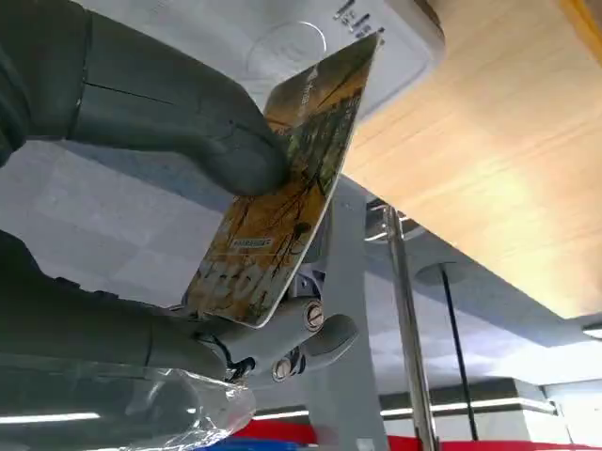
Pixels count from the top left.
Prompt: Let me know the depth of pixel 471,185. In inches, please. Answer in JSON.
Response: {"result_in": 11.2}

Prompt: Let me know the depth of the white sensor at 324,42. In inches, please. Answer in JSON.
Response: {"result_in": 6.0}

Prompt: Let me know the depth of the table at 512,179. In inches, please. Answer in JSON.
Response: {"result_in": 11.0}

